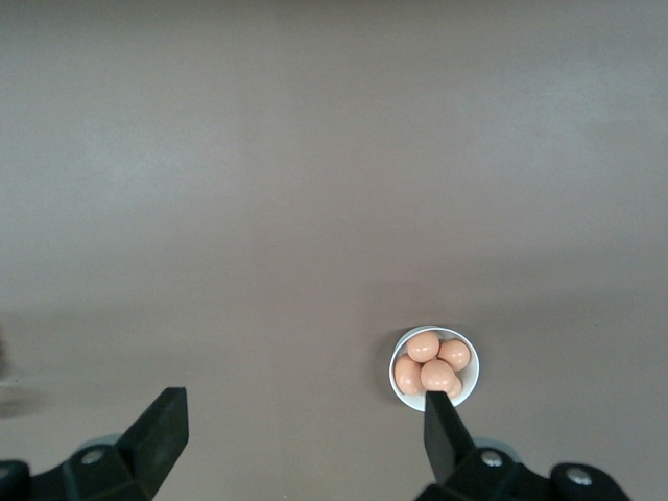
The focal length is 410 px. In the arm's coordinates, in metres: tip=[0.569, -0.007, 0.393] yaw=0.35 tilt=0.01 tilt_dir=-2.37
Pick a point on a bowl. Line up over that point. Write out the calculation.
Bowl: pixel (470, 375)
Spot straight below the gripper: (327, 261)
Gap right in the image ≈ 0.190 m
Gap up in the image ≈ -0.151 m
Image right, in the arm's axes = (cos(yaw), sin(yaw)) = (cos(0.35), sin(0.35)) = (0.939, 0.343)
Image up, in the arm's axes = (-sin(yaw), cos(yaw)) = (-0.343, 0.939)
Move = gap right × image right + gap up × image up = 0.190 × (0.939, 0.343) + (-0.151) × (-0.343, 0.939) = (0.230, -0.077) m
Goal = tip + move = (0.569, -0.007) + (0.230, -0.077) = (0.799, -0.084) m
Length of the move = √(0.230² + (-0.077)²) = 0.243 m
Lined up before moving (within 0.02 m)? 0.243 ≥ 0.02, so no
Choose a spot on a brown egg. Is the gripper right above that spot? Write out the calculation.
Brown egg: pixel (423, 347)
Spot straight below the gripper: (327, 261)
Gap right in the image ≈ 0.123 m
Gap up in the image ≈ -0.106 m
Image right, in the arm's axes = (cos(yaw), sin(yaw)) = (cos(0.35), sin(0.35)) = (0.939, 0.343)
Image up, in the arm's axes = (-sin(yaw), cos(yaw)) = (-0.343, 0.939)
Move = gap right × image right + gap up × image up = 0.123 × (0.939, 0.343) + (-0.106) × (-0.343, 0.939) = (0.152, -0.057) m
Goal = tip + move = (0.569, -0.007) + (0.152, -0.057) = (0.721, -0.064) m
Length of the move = √(0.152² + (-0.057)²) = 0.162 m
Lined up (within 0.02 m)? 0.162 ≥ 0.02, so no
